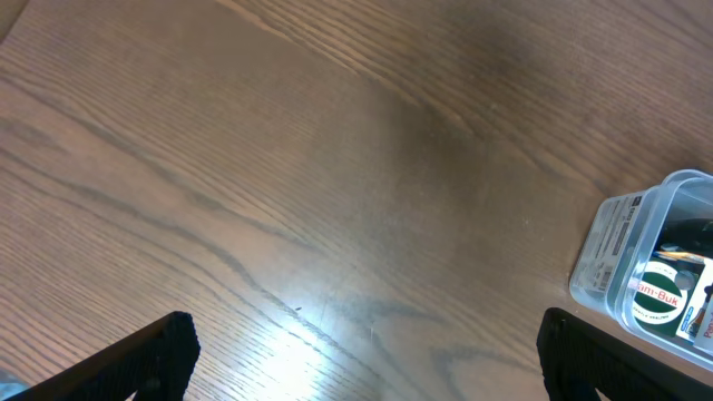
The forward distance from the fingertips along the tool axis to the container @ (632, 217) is 19.3 centimetres.
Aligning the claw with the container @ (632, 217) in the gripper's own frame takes 22.9 centimetres right and 7.2 centimetres down.
